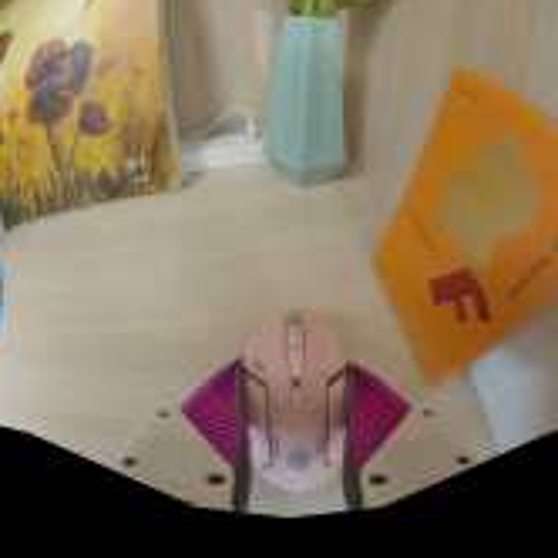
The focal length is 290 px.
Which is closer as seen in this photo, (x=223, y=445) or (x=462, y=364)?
(x=223, y=445)

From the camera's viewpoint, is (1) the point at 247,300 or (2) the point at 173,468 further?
(1) the point at 247,300

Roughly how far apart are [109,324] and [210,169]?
237 millimetres

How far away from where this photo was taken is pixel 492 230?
0.412ft

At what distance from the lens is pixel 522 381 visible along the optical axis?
13.7 cm

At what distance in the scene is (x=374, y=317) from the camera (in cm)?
23.9

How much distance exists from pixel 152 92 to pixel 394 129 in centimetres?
26.3

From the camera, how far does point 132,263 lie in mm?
274

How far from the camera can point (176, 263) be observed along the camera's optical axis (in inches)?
10.78

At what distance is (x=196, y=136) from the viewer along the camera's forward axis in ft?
1.21

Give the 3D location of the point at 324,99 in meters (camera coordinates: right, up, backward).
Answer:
(0.043, 0.173, -0.244)

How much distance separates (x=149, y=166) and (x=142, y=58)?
0.430ft

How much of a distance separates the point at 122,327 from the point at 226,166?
0.25 metres

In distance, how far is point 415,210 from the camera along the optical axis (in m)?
0.19

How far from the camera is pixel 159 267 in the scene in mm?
272

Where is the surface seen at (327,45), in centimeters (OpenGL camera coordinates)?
(4.3, 21.2, -20.3)

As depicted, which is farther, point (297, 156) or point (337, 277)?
point (297, 156)

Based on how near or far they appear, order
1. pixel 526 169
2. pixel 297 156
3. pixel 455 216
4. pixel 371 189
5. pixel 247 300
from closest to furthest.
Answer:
pixel 526 169, pixel 455 216, pixel 247 300, pixel 297 156, pixel 371 189

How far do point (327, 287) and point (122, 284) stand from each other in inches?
7.71

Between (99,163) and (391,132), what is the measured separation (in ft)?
1.12

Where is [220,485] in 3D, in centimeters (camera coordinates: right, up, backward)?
(-1.7, -6.0, -6.7)

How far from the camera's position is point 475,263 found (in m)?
0.14

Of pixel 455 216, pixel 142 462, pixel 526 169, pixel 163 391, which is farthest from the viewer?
pixel 163 391
